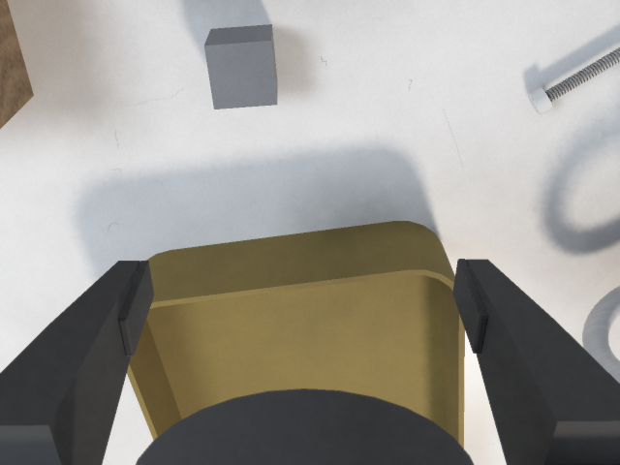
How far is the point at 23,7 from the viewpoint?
0.21 metres

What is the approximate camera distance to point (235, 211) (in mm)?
253

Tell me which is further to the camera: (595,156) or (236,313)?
(236,313)

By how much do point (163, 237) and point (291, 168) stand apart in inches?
2.47

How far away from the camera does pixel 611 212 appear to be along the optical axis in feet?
0.85

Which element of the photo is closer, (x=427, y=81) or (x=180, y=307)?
(x=427, y=81)

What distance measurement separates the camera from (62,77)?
220 millimetres

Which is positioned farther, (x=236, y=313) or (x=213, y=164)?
(x=236, y=313)

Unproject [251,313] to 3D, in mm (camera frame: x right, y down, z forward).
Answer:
(-27, 37, 278)

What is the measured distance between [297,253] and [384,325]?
6.5 cm

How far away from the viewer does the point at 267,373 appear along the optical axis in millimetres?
298

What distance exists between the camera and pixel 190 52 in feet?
0.71

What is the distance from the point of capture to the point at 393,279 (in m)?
0.27

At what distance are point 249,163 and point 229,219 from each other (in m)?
0.03

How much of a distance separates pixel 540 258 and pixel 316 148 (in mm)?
113

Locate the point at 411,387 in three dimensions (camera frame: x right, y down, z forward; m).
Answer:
(0.051, 0.077, 0.307)

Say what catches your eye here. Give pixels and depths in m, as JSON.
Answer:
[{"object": "tray", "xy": [304, 327], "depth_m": 0.283}, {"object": "bolt", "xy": [546, 97], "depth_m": 0.222}, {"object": "cube", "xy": [241, 67], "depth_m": 0.199}]

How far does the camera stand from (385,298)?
27.6 centimetres
